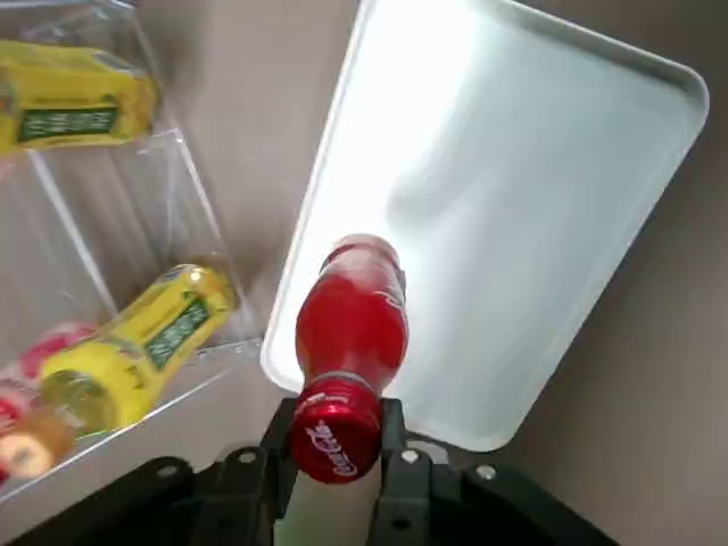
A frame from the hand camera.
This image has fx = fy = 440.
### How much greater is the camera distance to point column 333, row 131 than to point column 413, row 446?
approximately 247 mm

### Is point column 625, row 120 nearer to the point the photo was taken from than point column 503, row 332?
yes

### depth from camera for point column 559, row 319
approximately 407 mm

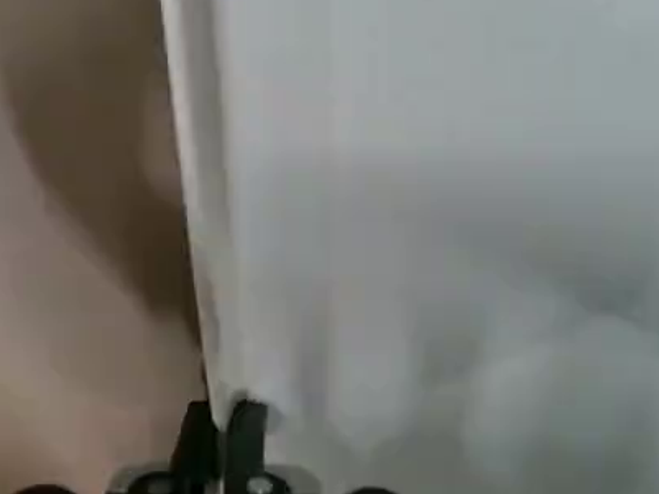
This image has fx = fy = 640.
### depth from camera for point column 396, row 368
approximately 170 mm

